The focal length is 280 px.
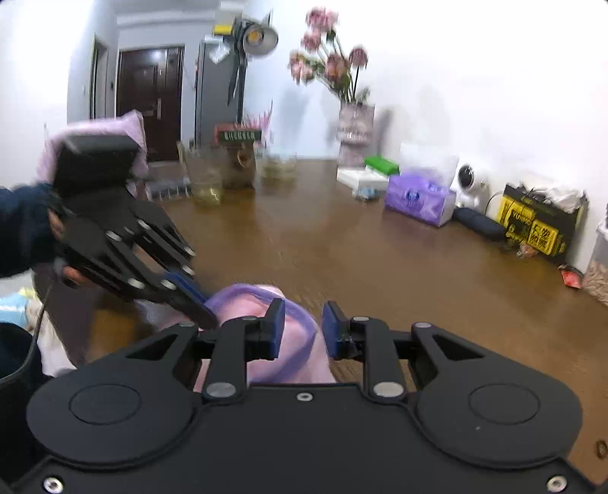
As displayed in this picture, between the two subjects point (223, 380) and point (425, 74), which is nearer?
point (223, 380)

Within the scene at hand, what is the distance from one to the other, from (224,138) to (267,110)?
1.805 meters

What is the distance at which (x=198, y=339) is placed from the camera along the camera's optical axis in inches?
3.30

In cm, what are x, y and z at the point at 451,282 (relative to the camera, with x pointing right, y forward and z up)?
(20.1, 35.2, -6.0)

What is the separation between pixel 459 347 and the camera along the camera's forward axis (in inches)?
2.89

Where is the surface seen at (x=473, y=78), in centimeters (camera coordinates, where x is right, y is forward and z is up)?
(45.4, 57.6, 43.5)

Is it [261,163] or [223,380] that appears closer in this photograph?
[223,380]

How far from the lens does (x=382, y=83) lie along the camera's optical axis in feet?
3.049

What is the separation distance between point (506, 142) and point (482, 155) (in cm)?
8.9

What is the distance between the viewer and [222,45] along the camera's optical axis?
264.3 cm

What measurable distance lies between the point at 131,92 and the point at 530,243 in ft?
16.791

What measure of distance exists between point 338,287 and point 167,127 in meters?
4.696

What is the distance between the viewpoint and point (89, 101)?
2.657 metres

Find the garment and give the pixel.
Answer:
(292,334)

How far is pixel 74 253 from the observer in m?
0.162

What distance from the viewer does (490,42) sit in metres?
0.483

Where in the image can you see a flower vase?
[355, 133]

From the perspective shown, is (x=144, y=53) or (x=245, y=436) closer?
(x=245, y=436)

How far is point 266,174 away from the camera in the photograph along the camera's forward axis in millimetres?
770
